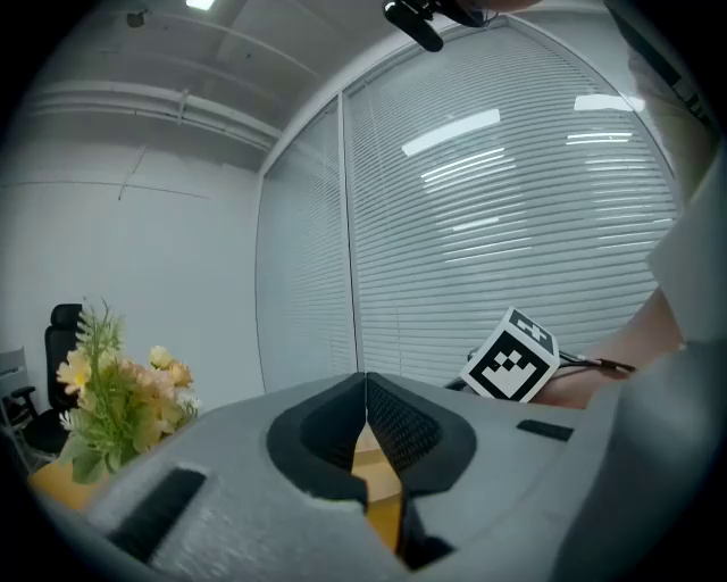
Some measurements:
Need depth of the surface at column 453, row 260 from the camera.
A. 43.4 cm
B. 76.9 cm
A
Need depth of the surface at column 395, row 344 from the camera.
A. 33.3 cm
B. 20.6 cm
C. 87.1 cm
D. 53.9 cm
D
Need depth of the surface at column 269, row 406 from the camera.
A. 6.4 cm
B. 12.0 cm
A
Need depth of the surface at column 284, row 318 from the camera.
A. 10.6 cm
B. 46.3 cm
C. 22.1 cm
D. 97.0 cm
D
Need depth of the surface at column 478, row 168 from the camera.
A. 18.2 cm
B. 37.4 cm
B
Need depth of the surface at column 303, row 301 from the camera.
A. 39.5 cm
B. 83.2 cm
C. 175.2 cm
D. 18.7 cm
B
